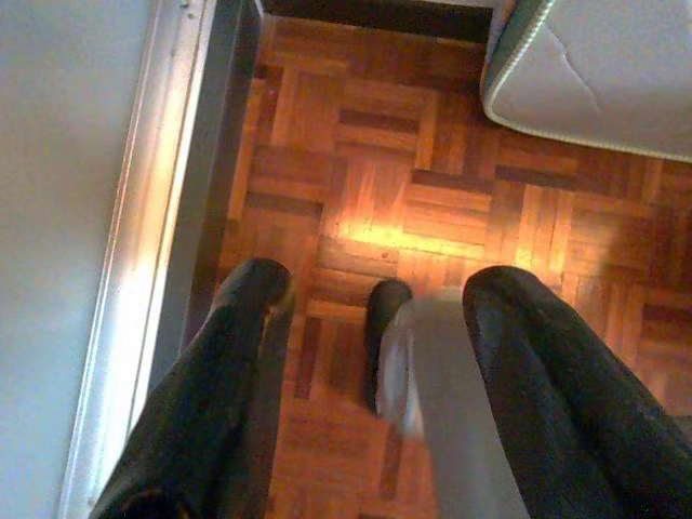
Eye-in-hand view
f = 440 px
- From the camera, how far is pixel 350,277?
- 65.1 cm, roughly.
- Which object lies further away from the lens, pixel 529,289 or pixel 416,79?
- That would be pixel 416,79.
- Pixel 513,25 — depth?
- It's roughly 43.9 cm from the lens.
